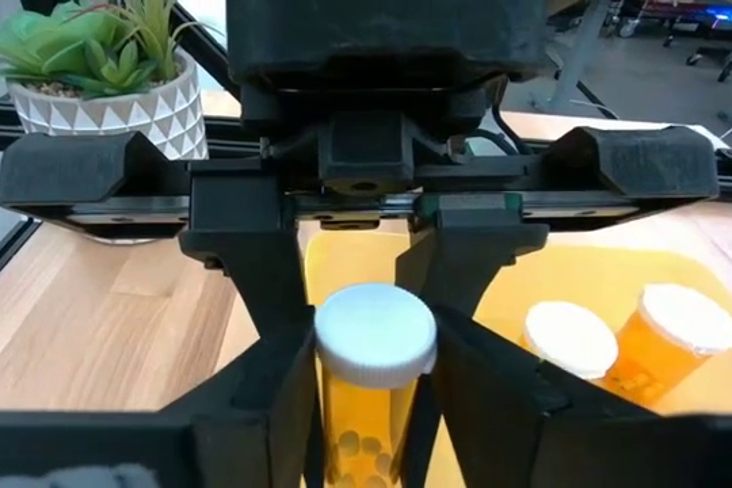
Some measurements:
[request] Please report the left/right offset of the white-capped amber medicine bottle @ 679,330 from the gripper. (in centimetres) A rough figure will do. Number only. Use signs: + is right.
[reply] 18
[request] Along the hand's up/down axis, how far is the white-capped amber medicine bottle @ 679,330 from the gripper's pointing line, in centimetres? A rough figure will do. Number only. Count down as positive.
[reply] 7
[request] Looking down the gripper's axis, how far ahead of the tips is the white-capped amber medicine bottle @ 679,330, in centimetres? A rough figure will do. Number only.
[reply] 11
